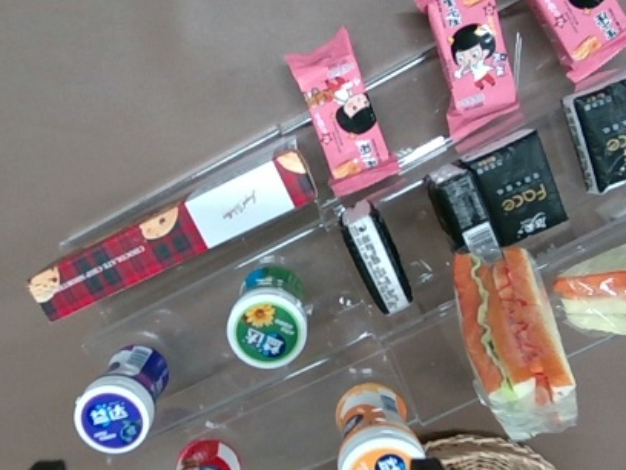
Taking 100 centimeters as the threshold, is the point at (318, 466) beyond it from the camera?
No.

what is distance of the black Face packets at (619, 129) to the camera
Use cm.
43.0 centimeters.

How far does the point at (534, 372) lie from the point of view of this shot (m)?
0.322 meters.

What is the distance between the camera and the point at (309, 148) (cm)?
53.6 centimeters.

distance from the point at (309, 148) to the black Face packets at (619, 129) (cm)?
24.4 centimeters.

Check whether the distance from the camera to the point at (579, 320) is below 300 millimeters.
No.

